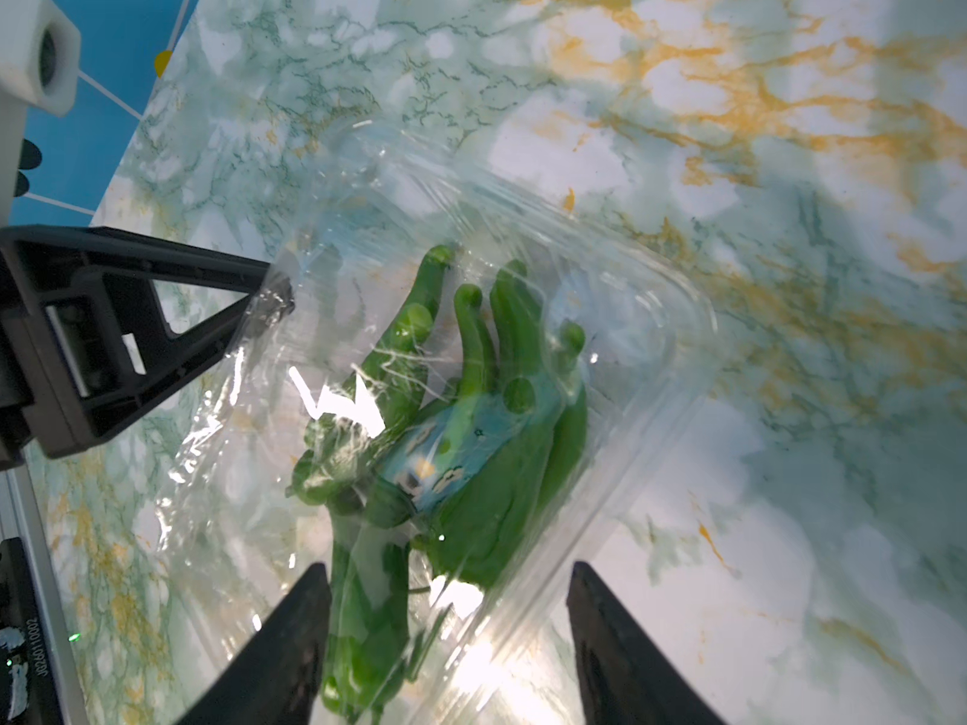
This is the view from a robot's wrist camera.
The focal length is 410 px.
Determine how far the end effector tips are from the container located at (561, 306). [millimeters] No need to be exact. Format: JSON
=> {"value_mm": 107}
